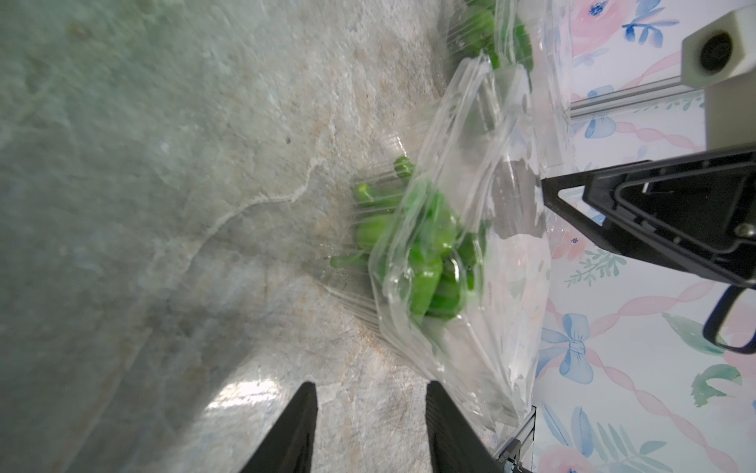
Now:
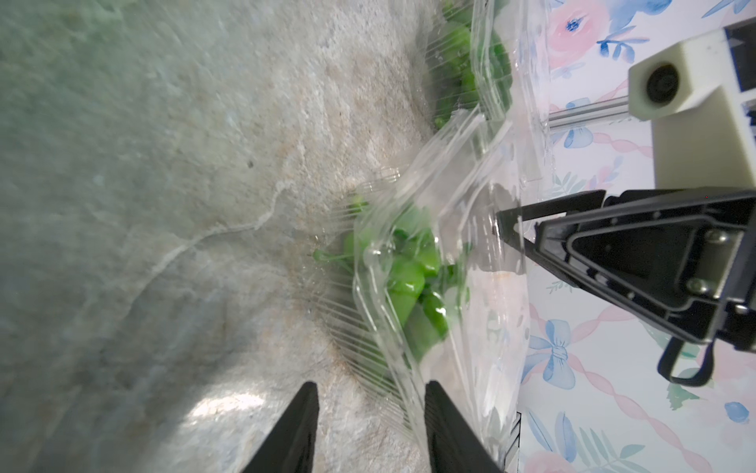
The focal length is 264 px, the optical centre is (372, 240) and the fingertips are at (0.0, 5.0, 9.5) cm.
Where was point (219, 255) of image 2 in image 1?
[262, 223]
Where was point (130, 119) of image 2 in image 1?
[189, 93]
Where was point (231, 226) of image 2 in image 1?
[272, 197]
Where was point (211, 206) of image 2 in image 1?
[255, 177]
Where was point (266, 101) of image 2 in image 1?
[302, 81]
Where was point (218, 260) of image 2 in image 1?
[260, 227]
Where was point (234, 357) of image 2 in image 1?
[273, 318]
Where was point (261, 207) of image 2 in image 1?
[297, 181]
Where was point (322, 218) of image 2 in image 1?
[350, 196]
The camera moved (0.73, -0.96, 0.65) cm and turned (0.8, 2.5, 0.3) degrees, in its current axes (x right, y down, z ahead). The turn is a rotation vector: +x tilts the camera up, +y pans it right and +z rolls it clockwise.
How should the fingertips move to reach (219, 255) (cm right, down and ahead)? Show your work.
Match in image 1: (262, 223)
Lens distortion: small
Without the rotation = (262, 223) rotated by (-0.8, -2.5, -0.3) degrees = (248, 227)
Disparity in x = 248 - 219 = 29 px
Pixels from centre = 248 - 372 = -124 px
Depth = (focal length * move right - pixels from centre * move ahead) / disparity = (264 * 0.73 - (-124) * 0.65) / 29 = (192.72 - (-80.6)) / 29 = 273.32 / 29 = 9.4 cm
Right of the camera = (x - centre x) * depth / focal length = (219 - 372) * 9.4 / 264 = -5.4 cm
Down from the camera = (y - centre y) * depth / focal length = (255 - 240) * 9.4 / 264 = 0.5 cm
Offset = (right, down, depth) - fingertips = (-5.4, 0.5, 9.4) - (0.0, 5.0, 9.5) = (-5.4, -4.5, -0.1) cm
Would closing now pinch that exact spot? no
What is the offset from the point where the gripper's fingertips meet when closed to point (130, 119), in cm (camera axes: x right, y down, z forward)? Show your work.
Match in image 1: (189, 93)
Lens distortion: small
Without the rotation = (189, 93) rotated by (-0.8, -2.5, -0.3) degrees = (172, 94)
Disparity in x = 172 - 130 = 42 px
Pixels from centre = 172 - 372 = -200 px
Depth = (focal length * move right - pixels from centre * move ahead) / disparity = (264 * 0.73 - (-200) * 0.65) / 42 = (192.72 - (-130)) / 42 = 322.72 / 42 = 7.7 cm
Right of the camera ~ -7.0 cm
Down from the camera ~ -3.3 cm
Offset = (right, down, depth) - fingertips = (-7.0, -3.3, 7.7) - (0.0, 5.0, 9.5) = (-7.0, -8.3, -1.8) cm
Would closing now pinch that exact spot? no
